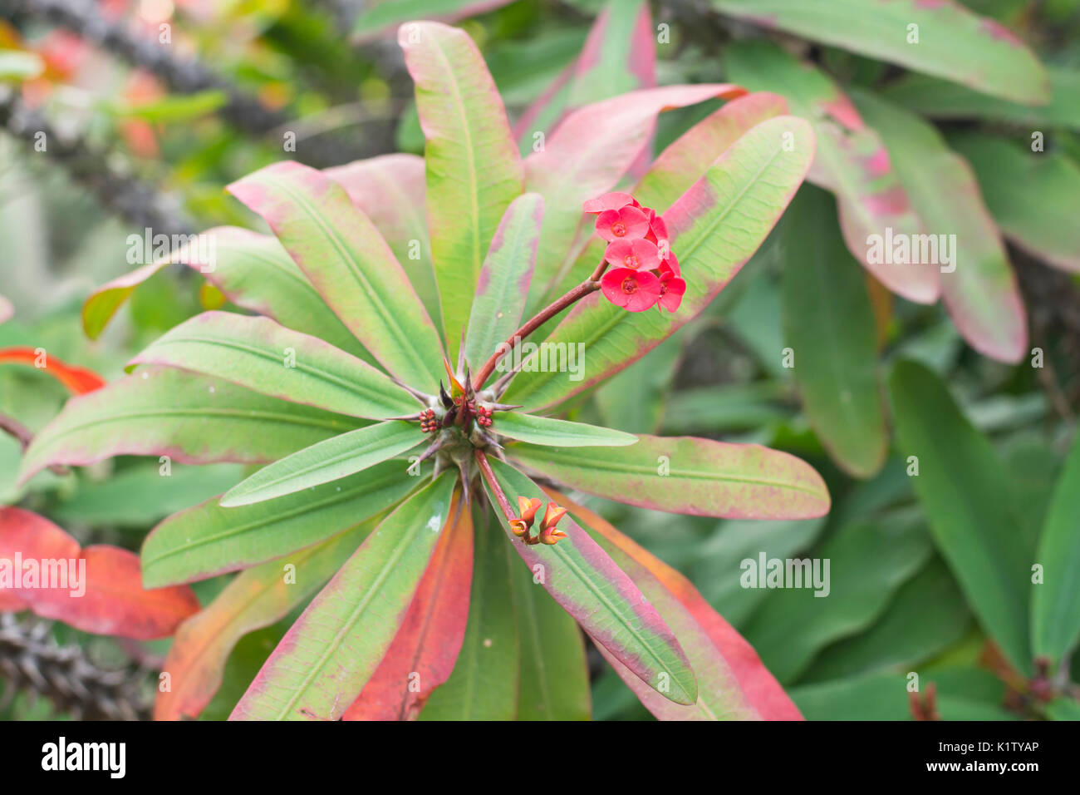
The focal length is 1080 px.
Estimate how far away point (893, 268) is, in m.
0.435
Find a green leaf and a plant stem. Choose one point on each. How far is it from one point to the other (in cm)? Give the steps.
Green leaf: pixel (179, 423), depth ≈ 36.3 cm
Plant stem: pixel (539, 323), depth ≈ 31.5 cm
Gap in the image plane ≈ 12.5 cm
Depth gap = 36.3 - 31.5 = 4.8 cm
Straight-line distance = √(gap in the image plane² + depth gap²) = √(12.5² + 4.8²) = 13.4 cm
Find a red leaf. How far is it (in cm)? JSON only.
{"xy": [424, 635], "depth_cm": 34.3}
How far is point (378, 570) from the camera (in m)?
0.328
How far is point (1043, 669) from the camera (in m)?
0.459
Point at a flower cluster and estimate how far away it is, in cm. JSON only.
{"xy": [636, 254], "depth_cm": 29.8}
